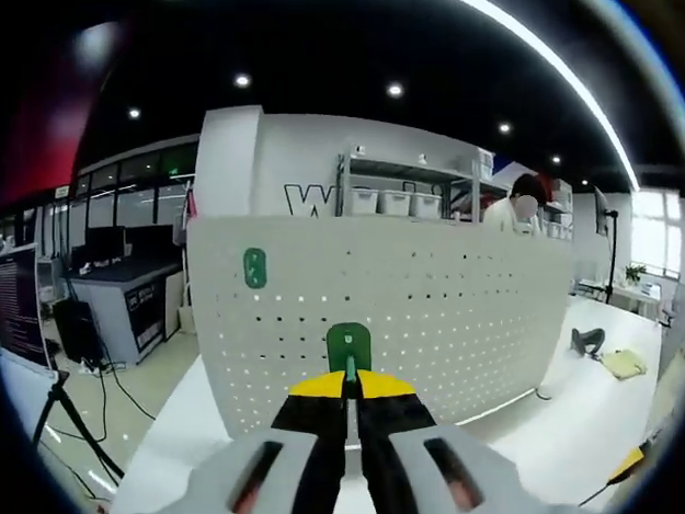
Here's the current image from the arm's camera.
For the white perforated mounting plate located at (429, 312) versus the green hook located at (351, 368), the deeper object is the white perforated mounting plate.
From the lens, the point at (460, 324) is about 0.29 m away.
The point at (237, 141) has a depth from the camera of 2.14 m.
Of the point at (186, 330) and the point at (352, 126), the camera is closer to the point at (186, 330).
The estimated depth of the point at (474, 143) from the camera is 2.88 m.
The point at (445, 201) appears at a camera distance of 2.81 m.
